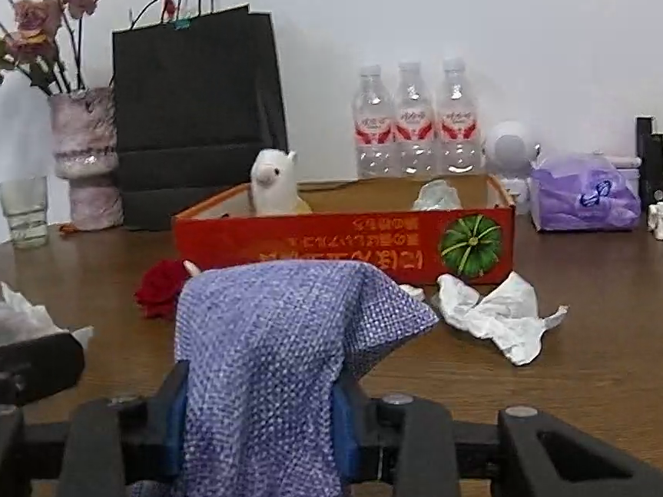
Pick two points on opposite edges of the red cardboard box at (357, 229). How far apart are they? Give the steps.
Actual size ≈ 31.5 cm
Opposite edges: (174, 232), (513, 228)
Apparent size = sqrt((513 - 174)^2 + (232 - 228)^2) = 339 px
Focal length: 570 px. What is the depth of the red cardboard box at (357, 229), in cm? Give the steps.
Distance = focal length * actual size / apparent size = 570 * 31.5 / 339 = 53.0 cm
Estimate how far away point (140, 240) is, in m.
0.816
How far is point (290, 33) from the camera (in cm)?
85.7
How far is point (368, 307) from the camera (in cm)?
14.4
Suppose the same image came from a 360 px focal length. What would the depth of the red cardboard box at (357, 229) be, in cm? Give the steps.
Distance = focal length * actual size / apparent size = 360 * 31.5 / 339 = 33.5 cm
